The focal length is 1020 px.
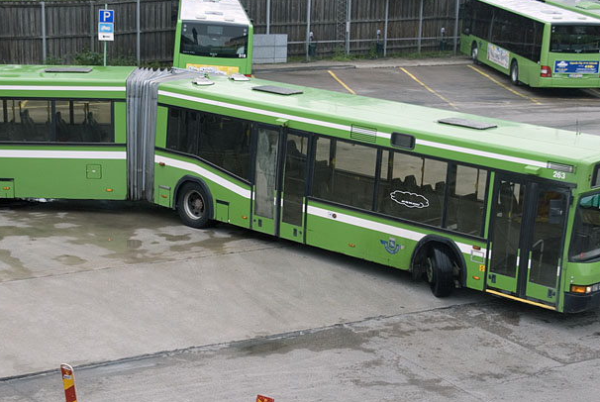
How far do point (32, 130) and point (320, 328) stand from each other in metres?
8.71

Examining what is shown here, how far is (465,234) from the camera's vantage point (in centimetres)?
1606

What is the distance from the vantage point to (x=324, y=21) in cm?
4559

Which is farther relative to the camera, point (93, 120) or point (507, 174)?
point (93, 120)

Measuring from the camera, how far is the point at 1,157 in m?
20.7

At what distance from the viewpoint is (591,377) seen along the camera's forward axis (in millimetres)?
13496

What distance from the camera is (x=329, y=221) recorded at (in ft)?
58.5

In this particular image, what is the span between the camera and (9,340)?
1387cm

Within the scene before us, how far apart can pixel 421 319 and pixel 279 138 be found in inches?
183

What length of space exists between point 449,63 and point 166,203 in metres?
27.6

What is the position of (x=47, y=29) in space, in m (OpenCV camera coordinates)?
(-9.52, -6.48, 38.15)

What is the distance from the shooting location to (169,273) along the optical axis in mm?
17122

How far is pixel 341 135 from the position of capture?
17.6 meters

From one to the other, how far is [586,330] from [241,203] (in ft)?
22.2

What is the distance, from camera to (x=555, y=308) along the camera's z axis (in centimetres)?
1505

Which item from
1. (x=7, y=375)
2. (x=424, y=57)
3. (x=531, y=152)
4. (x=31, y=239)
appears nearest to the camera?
(x=7, y=375)

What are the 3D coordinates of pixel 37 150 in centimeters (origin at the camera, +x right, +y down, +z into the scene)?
(-538, -105, 2066)

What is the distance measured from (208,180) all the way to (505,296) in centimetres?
657

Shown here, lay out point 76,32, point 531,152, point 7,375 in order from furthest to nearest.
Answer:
point 76,32 → point 531,152 → point 7,375

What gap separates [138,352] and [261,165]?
5.95 metres

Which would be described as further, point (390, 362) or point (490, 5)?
point (490, 5)

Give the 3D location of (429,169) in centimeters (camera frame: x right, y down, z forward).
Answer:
(206, -50, 1656)

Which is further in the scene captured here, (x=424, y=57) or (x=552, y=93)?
(x=424, y=57)
